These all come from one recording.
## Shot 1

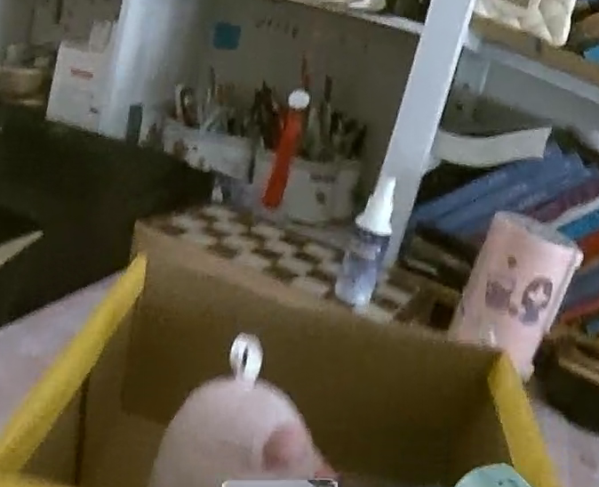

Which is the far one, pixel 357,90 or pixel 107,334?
Of pixel 357,90 and pixel 107,334, the camera is farther from pixel 357,90.

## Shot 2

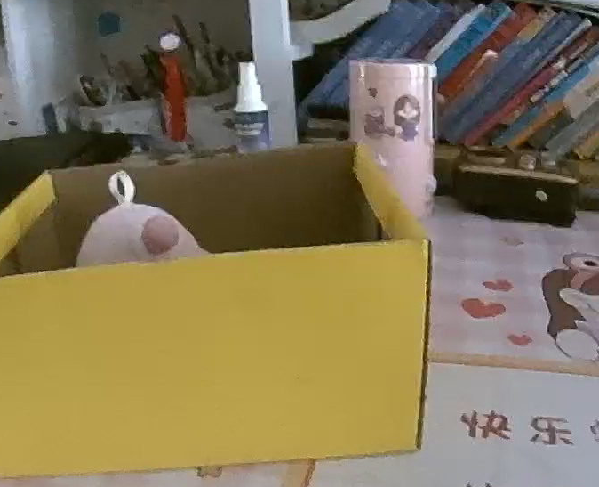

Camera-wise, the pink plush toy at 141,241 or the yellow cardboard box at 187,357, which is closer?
Comparing the pink plush toy at 141,241 with the yellow cardboard box at 187,357, the nearer to the camera is the yellow cardboard box.

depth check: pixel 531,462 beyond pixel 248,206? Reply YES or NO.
NO.

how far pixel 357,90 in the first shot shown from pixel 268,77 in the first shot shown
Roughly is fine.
As the crow flies, pixel 357,90 in the first shot shown to pixel 268,77 in the first shot shown is 15 centimetres.

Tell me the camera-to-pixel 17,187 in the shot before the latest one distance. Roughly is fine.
Relative to the camera, pixel 17,187 in the shot before the latest one sits at a depth of 71 centimetres.

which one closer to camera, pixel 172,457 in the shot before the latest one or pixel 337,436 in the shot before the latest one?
Of pixel 172,457 in the shot before the latest one and pixel 337,436 in the shot before the latest one, the shallower in depth is pixel 172,457 in the shot before the latest one.

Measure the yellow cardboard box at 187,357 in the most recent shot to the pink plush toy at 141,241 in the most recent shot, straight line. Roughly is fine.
The pink plush toy at 141,241 in the most recent shot lies at a distance from the yellow cardboard box at 187,357 in the most recent shot of about 8 centimetres.

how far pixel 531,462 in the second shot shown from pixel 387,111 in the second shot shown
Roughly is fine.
The vector from pixel 531,462 in the second shot shown to pixel 387,111 in the second shot shown has a length of 40 centimetres.

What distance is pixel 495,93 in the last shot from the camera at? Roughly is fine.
Pixel 495,93 in the last shot appears at a camera distance of 81 centimetres.

